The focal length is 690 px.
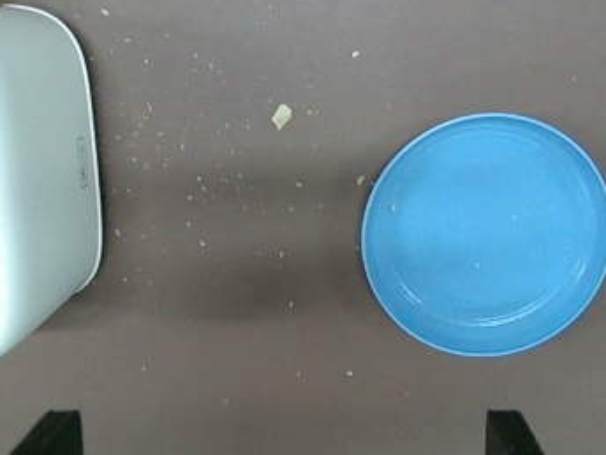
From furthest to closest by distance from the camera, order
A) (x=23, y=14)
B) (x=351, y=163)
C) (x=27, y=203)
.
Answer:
1. (x=351, y=163)
2. (x=23, y=14)
3. (x=27, y=203)

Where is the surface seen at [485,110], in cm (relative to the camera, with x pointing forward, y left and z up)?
(53.0, -14.5, 9.3)

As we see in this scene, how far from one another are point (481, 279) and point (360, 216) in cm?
11.3

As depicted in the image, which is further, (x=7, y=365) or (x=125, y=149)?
(x=7, y=365)

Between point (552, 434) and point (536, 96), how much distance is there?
0.30 m

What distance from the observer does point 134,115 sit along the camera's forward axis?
0.54m

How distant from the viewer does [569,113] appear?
528mm

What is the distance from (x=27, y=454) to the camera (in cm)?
13.4

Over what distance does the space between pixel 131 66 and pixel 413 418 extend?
14.93 inches

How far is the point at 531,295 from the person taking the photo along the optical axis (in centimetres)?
56.3

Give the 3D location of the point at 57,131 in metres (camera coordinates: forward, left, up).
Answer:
(0.467, 0.167, 0.066)

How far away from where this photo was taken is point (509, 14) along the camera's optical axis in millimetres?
509

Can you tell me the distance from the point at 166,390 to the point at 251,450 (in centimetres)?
9.2

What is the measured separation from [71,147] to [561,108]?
37.4 cm

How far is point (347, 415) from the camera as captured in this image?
60.7cm

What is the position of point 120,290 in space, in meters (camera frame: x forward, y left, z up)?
(0.584, 0.152, -0.051)

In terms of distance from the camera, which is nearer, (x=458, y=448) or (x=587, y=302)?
(x=587, y=302)

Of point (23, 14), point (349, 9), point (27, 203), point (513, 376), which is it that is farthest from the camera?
point (513, 376)

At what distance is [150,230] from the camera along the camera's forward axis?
0.57 meters

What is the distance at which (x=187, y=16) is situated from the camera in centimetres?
52.0

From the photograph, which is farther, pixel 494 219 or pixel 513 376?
pixel 513 376

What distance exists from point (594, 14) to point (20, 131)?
0.42 m

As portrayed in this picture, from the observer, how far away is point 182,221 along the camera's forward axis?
565 mm
